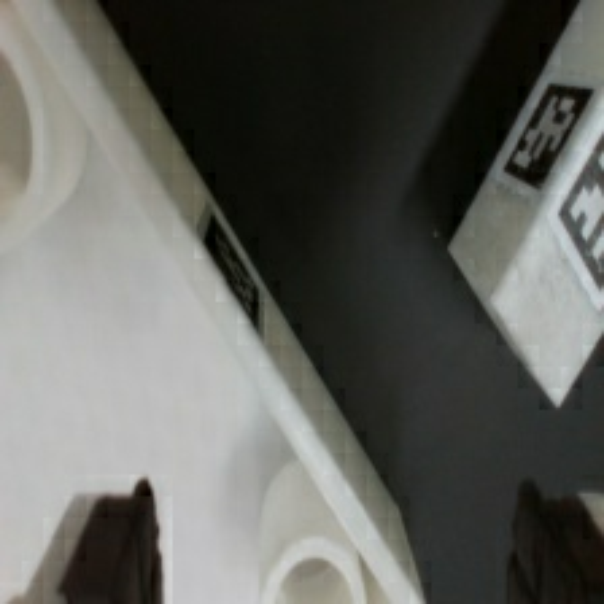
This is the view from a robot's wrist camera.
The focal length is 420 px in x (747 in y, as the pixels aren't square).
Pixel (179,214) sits 4 in from the camera.
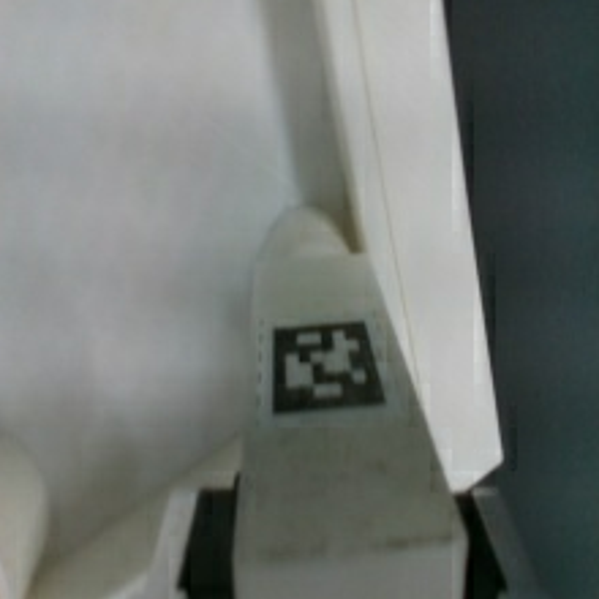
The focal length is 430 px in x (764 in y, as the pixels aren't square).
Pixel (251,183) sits 5 in from the camera.
